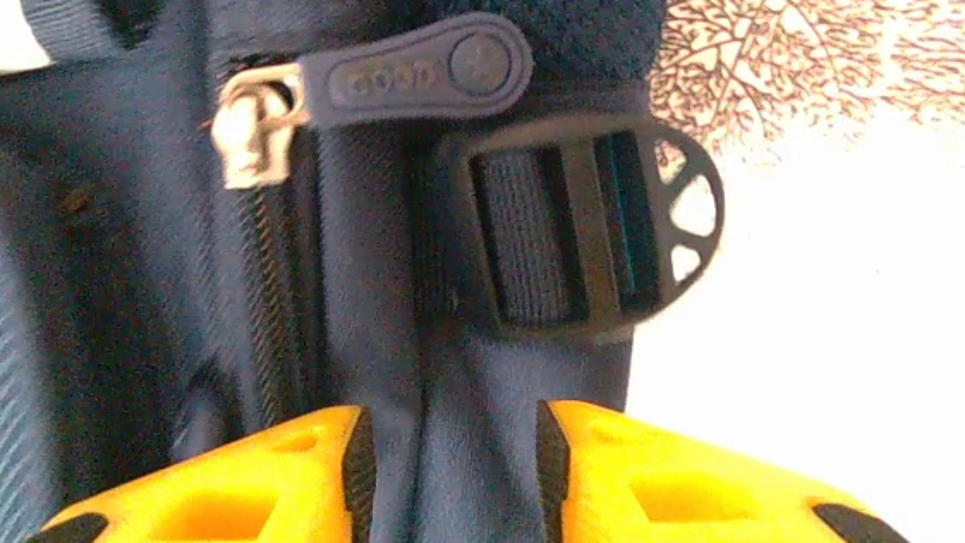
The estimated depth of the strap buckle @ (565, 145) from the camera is 9.5 cm.
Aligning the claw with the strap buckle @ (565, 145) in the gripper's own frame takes 1.6 cm to the right and 3.6 cm up.
